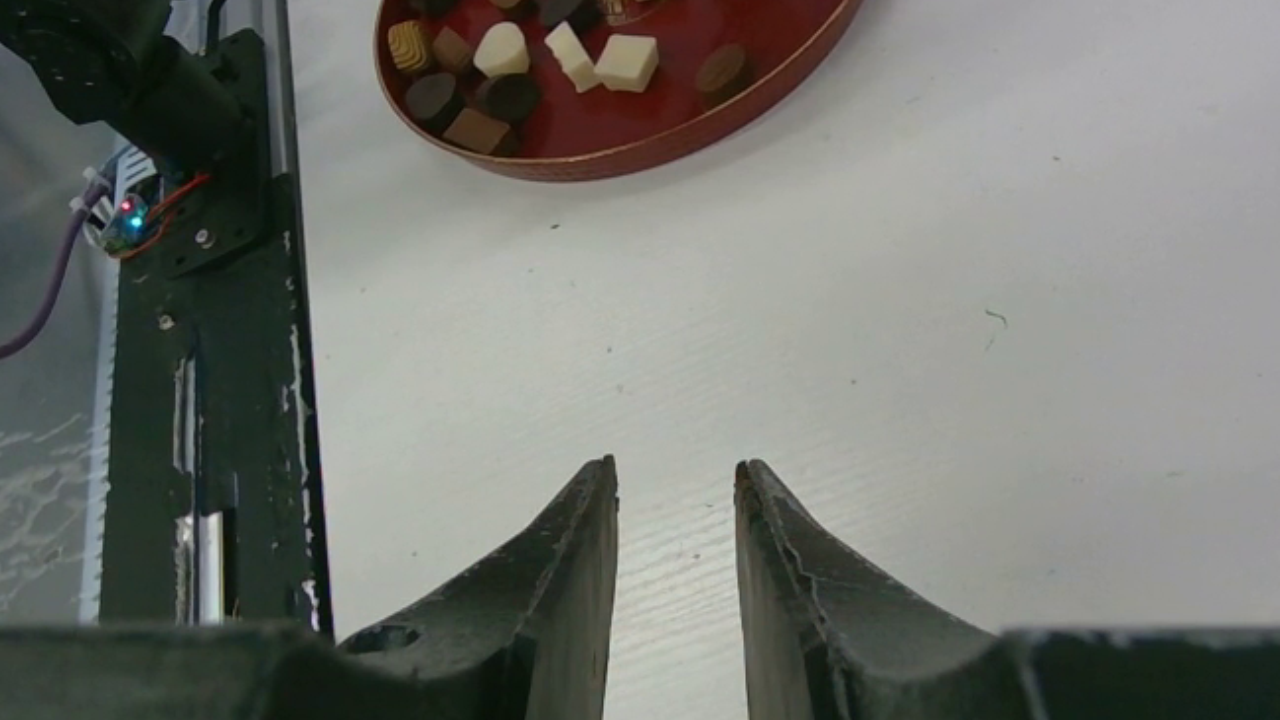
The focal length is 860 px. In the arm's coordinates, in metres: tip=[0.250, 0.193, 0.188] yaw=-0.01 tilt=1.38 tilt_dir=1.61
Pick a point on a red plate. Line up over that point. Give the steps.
Red plate: pixel (782, 6)
Going straight down, the gripper lands at: (812, 653)
Offset right in the picture ≈ 0.010 m (measured in the arm's xy plane; from this camera angle, the point appears left of the landing spot)
Offset up in the picture ≈ 0.323 m
Picture right, in the arm's axes = (cos(yaw), sin(yaw)) = (cos(-0.01), sin(-0.01)) = (1.000, -0.010)
Picture up, in the arm's axes = (-sin(yaw), cos(yaw)) = (0.010, 1.000)
Move = offset right × picture right + offset up × picture up = 0.010 × (1.000, -0.010) + 0.323 × (0.010, 1.000) = (0.013, 0.323) m
Target = tip + move = (0.250, 0.193) + (0.013, 0.323) = (0.263, 0.516) m
Length of the move = √(0.013² + 0.323²) = 0.323 m
Lined up already (within 0.02 m)? 0.323 ≥ 0.02, so no
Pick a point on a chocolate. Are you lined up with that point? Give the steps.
Chocolate: pixel (480, 131)
Going straight down, the gripper lands at: (812, 653)
Offset right in the picture ≈ -0.152 m
Offset up in the picture ≈ 0.269 m
Picture right, in the arm's axes = (cos(yaw), sin(yaw)) = (cos(-0.01), sin(-0.01)) = (1.000, -0.010)
Picture up, in the arm's axes = (-sin(yaw), cos(yaw)) = (0.010, 1.000)
Move = offset right × picture right + offset up × picture up = -0.152 × (1.000, -0.010) + 0.269 × (0.010, 1.000) = (-0.149, 0.271) m
Target = tip + move = (0.250, 0.193) + (-0.149, 0.271) = (0.101, 0.464) m
Length of the move = √((-0.149)² + 0.271²) = 0.309 m
Lined up (within 0.02 m)? 0.309 ≥ 0.02, so no
